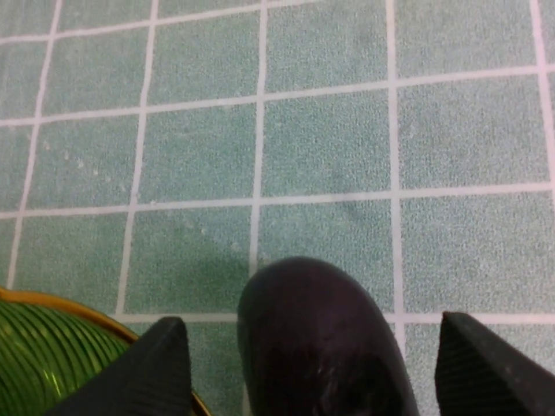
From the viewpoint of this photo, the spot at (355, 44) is 7.4 in away.
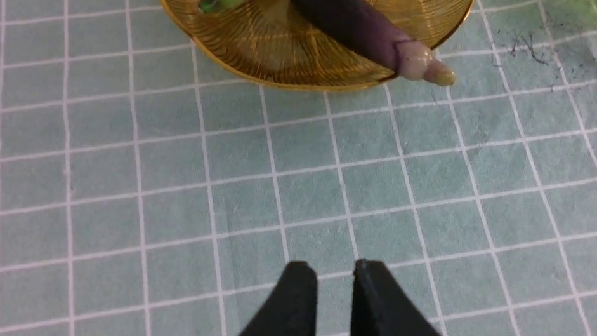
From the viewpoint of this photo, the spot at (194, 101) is 17.1 in away.
